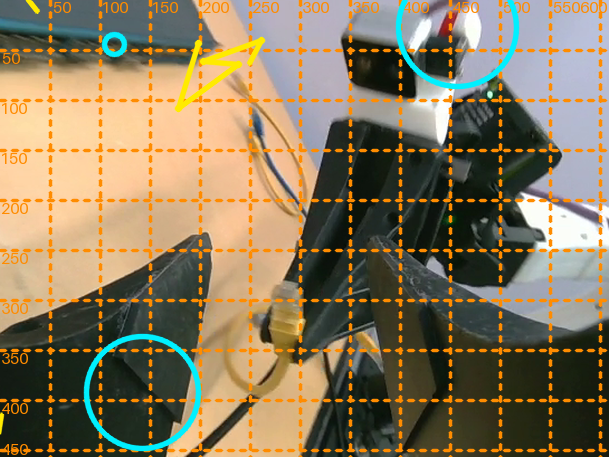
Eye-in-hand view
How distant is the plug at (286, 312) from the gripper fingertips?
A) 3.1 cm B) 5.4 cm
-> B) 5.4 cm
